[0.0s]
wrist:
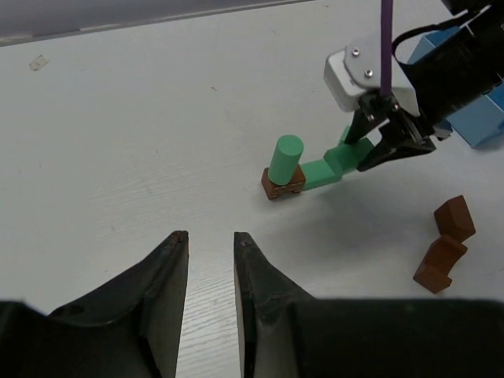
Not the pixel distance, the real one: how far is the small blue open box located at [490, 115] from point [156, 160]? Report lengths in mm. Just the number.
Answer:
448
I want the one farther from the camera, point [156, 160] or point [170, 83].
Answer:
point [170, 83]
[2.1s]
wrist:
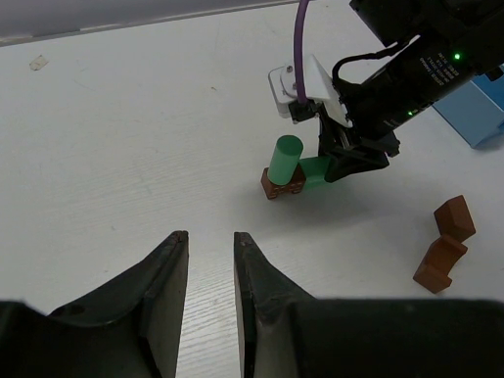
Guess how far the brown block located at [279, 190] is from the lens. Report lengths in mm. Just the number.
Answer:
469
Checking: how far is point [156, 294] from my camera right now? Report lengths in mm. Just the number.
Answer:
90
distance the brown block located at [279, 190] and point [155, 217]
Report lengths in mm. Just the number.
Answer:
152
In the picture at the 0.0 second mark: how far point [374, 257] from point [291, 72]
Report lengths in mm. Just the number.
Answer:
314
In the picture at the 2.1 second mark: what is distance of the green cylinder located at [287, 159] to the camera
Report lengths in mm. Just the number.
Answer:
419
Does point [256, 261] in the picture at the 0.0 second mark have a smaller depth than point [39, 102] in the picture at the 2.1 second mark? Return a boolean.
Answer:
true
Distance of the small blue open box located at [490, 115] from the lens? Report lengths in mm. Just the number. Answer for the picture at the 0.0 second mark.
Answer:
535
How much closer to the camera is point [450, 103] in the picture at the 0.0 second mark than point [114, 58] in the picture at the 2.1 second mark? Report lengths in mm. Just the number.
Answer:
247
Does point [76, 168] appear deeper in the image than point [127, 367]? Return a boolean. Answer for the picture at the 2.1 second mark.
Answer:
true
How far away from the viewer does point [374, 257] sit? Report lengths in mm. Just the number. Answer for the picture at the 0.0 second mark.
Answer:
463
